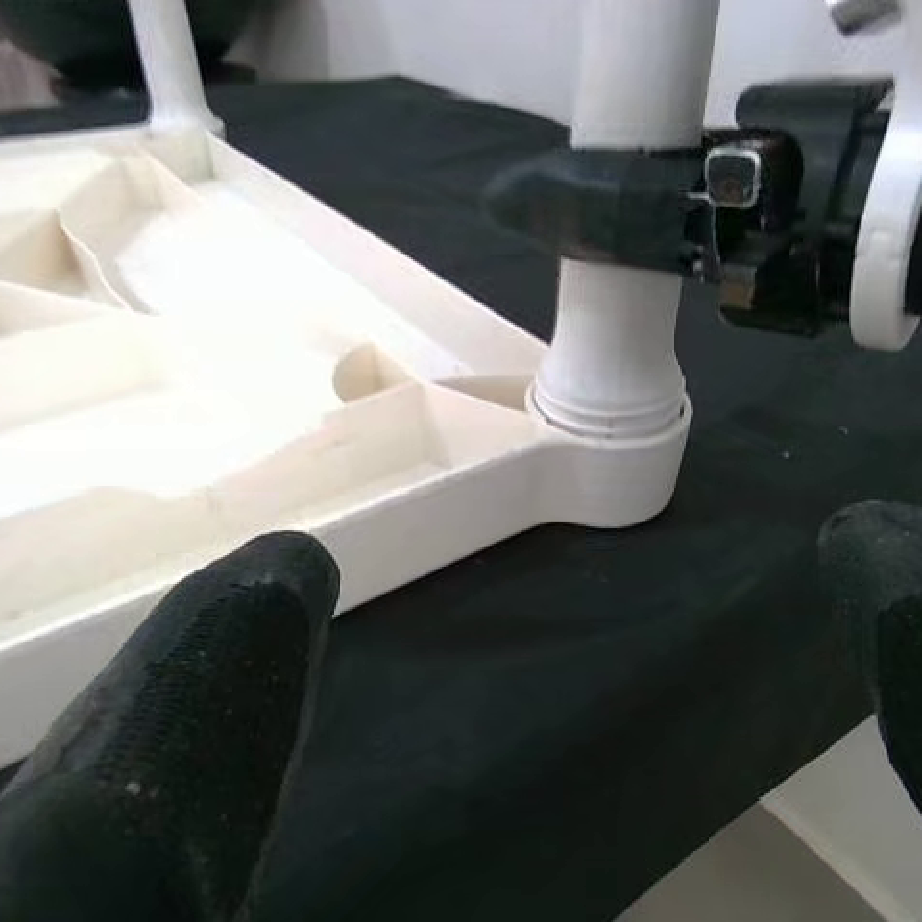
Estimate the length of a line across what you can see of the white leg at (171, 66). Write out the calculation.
Real size ≈ 3.8 cm
Edges: (144, 71), (197, 62)
Apparent size = √((197 - 144)² + (71 - 62)²) = 54 px
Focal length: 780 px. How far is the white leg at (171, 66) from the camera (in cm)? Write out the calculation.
Distance from the camera = focal length × real size / apparent size = 780 × 3.8 / 54 = 54.9 cm
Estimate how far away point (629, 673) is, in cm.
23.5
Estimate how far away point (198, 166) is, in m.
0.567
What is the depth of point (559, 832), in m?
0.220
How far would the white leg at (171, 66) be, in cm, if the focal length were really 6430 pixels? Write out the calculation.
Distance from the camera = focal length × real size / apparent size = 6430 × 3.8 / 54 = 452.5 cm
